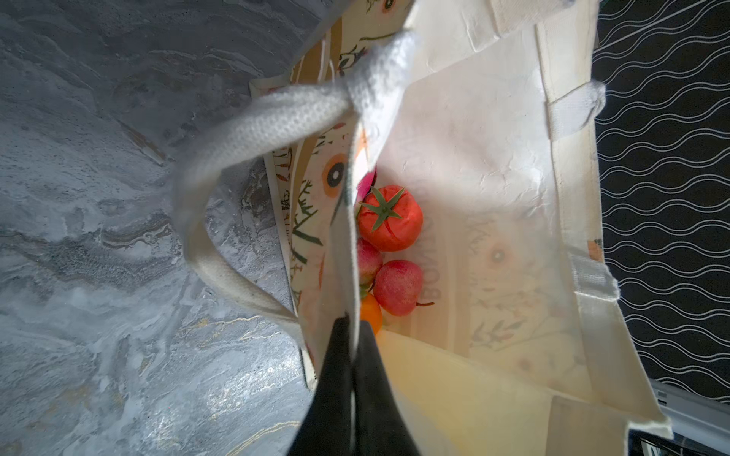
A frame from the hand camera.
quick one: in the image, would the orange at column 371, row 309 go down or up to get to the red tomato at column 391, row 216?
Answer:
up
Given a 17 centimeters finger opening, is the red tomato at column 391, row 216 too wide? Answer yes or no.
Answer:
no
